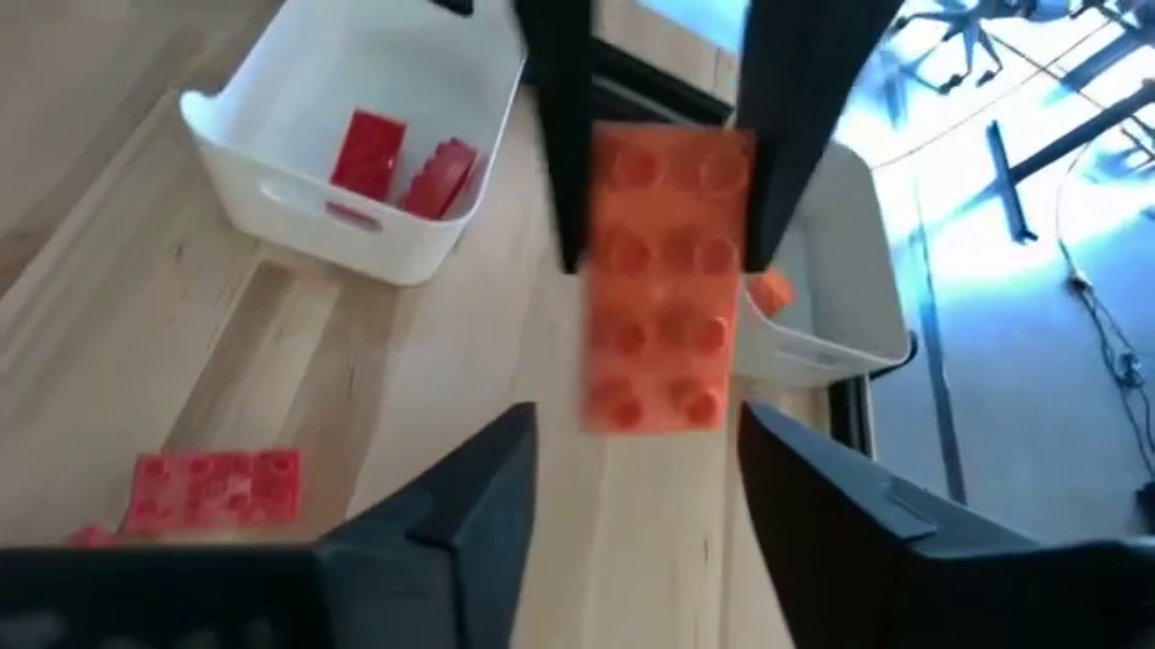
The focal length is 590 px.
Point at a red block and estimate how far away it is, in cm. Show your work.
Position in the image: (199, 489)
Edge pixels: (211, 453), (214, 527)
Apparent size = √((214 - 211)² + (527 - 453)²) = 74 px
Actual size ≈ 3.2 cm
Depth = focal length · actual size / apparent size = 590 · 3.2 / 74 = 25.5 cm
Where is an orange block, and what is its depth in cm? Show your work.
Position in the image: (672, 170)
Edge pixels: (656, 431), (674, 127)
Apparent size = √((674 - 656)² + (431 - 127)²) = 305 px
Actual size ≈ 6.2 cm
Depth = focal length · actual size / apparent size = 590 · 6.2 / 305 = 12.0 cm
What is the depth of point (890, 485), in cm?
7.2
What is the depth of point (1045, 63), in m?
3.011
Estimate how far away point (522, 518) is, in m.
0.089
